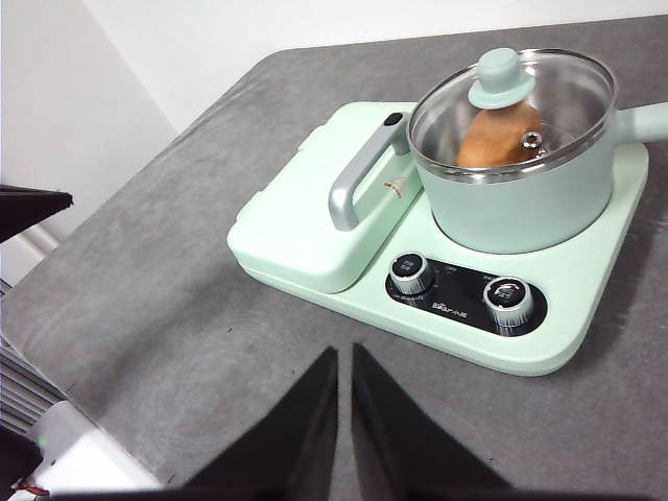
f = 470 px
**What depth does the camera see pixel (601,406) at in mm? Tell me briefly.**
It's roughly 340 mm from the lens.

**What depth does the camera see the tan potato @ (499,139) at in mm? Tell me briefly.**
It's roughly 363 mm from the lens.

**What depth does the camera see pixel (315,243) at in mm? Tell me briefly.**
It's roughly 442 mm from the lens.

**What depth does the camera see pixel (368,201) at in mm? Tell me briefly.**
It's roughly 441 mm from the lens.

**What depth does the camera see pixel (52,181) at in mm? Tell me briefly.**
It's roughly 1391 mm from the lens.

